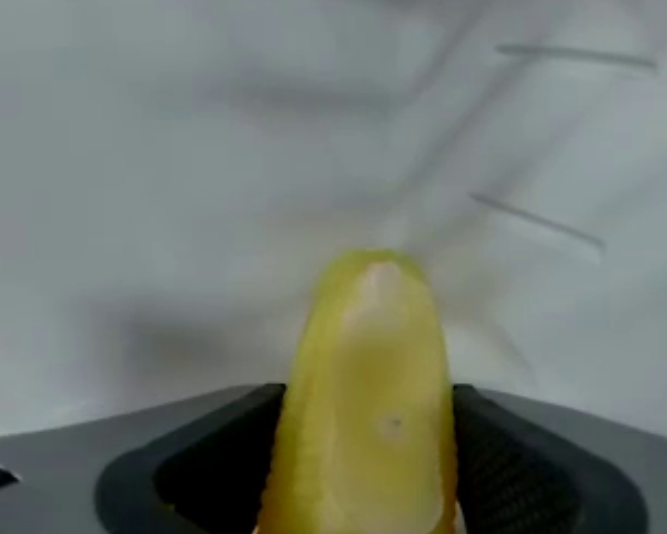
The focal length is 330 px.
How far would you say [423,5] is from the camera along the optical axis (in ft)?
0.331

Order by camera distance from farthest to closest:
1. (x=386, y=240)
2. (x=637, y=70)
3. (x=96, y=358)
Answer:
(x=386, y=240), (x=96, y=358), (x=637, y=70)

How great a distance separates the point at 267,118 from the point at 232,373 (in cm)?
9.6

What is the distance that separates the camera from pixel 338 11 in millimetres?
97

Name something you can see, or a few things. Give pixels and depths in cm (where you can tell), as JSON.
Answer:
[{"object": "fridge", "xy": [216, 62], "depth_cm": 8.8}, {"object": "yellow corn", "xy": [362, 506]}]

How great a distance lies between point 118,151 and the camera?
8.6 centimetres

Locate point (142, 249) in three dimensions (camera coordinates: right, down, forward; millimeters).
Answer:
(-62, -5, 101)

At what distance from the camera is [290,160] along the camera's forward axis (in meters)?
0.115

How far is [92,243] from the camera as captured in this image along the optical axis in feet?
0.302

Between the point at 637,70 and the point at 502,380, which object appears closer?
the point at 637,70

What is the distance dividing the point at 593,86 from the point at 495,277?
72 mm

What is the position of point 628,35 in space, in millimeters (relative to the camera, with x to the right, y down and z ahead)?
(81, -62, 56)

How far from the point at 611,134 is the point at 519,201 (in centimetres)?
3.6

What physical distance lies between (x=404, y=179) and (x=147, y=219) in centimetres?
9.9

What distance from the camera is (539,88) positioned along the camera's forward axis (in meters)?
0.082

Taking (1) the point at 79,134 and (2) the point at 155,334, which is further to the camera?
(2) the point at 155,334

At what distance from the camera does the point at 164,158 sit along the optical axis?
93 millimetres

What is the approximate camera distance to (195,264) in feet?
0.370
